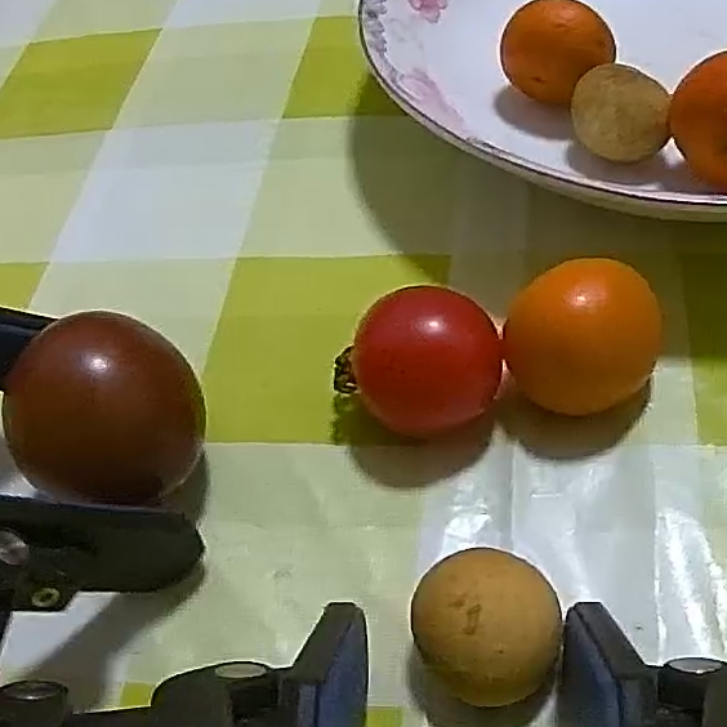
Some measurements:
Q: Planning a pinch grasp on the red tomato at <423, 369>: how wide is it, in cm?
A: 3.0 cm
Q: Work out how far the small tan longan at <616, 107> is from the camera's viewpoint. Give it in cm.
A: 21.6 cm
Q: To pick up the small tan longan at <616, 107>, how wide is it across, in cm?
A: 2.3 cm
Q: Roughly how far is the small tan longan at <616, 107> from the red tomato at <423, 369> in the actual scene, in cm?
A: 8.4 cm
